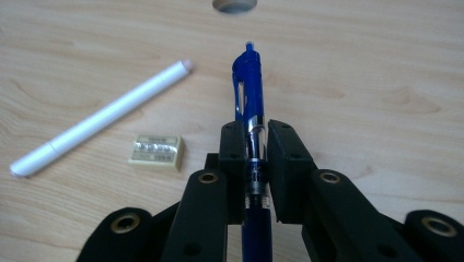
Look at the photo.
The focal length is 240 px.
[request] Can you estimate how wide the white pen at 99,127 actually is?
[reply] Measured across, the white pen at 99,127 comes to 0.5 inches.
[request] Longest visible extent of the small sharpener?
[reply] The span of the small sharpener along its longest direction is 1.3 inches.
[request] Grasp planning: width of the small sharpener?
[reply] In reality, the small sharpener is 0.9 inches wide.
[request] Please tell me whether the white pen at 99,127 or the blue pen at 247,86 is farther from the camera.
[reply] In terms of distance to the camera, between the white pen at 99,127 and the blue pen at 247,86 the larger belongs to the white pen.
